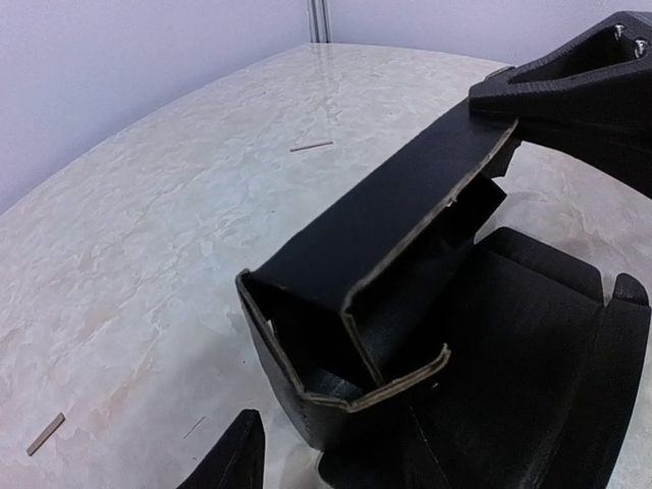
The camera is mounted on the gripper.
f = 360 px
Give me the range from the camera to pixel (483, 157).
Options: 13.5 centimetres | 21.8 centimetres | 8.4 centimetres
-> 8.4 centimetres
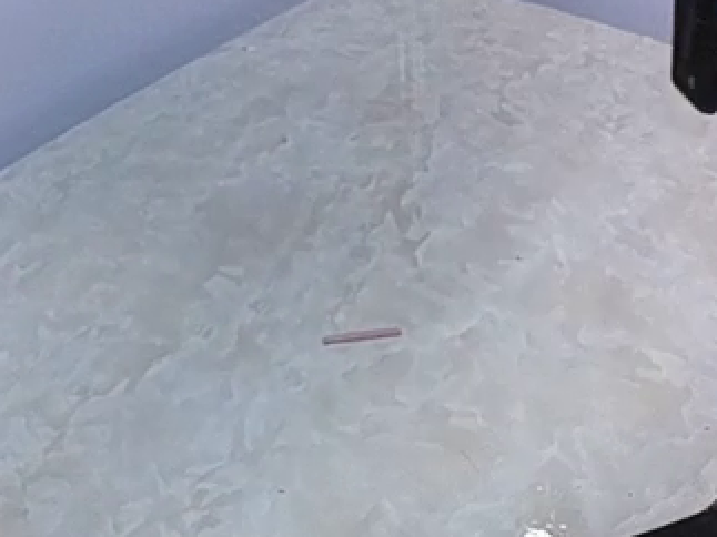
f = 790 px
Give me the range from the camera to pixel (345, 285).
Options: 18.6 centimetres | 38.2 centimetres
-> 38.2 centimetres
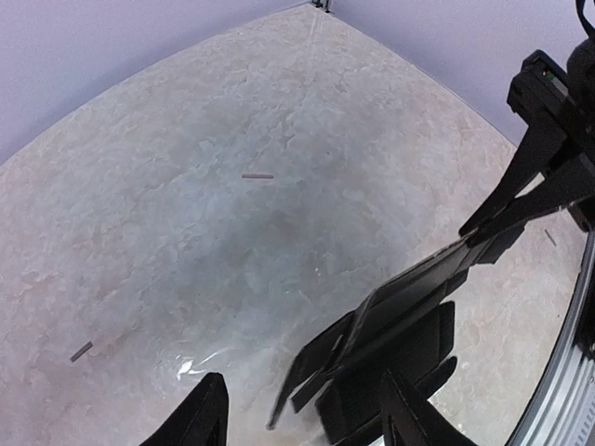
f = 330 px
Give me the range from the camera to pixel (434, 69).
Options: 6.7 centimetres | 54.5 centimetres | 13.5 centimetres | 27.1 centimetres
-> 54.5 centimetres
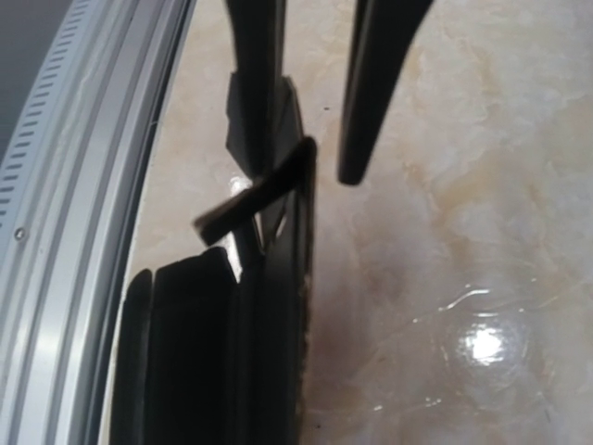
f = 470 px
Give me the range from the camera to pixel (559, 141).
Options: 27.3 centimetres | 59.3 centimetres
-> 27.3 centimetres
